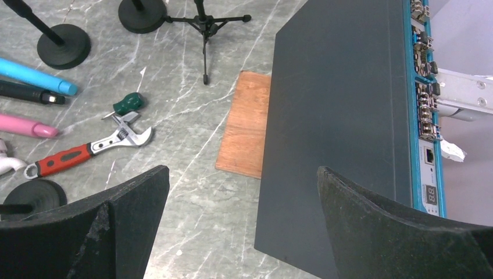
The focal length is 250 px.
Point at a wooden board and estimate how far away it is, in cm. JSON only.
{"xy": [240, 157], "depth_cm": 50.1}
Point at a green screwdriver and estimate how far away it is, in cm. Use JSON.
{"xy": [132, 103], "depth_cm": 50.9}
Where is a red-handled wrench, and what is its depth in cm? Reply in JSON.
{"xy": [59, 162], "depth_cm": 48.6}
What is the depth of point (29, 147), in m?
0.51
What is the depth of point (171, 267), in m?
0.46
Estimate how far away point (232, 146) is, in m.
0.51
